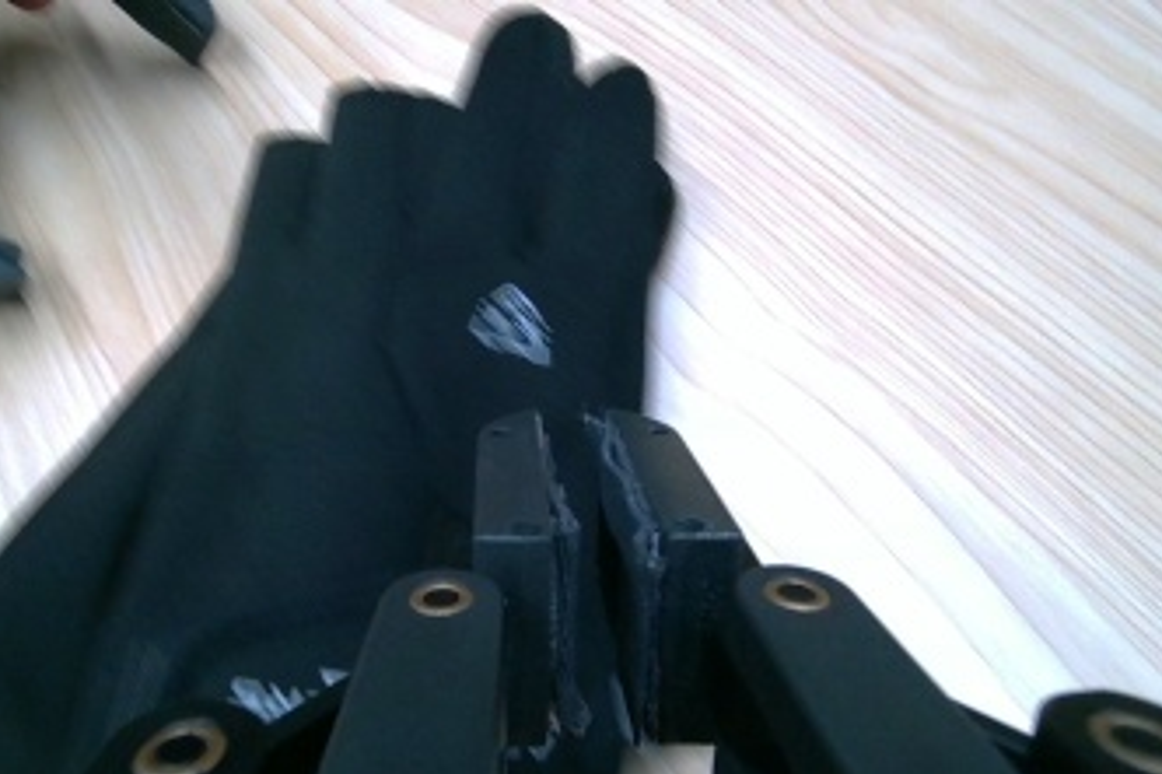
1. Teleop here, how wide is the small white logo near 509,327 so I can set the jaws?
I'd put it at 1.8 centimeters.
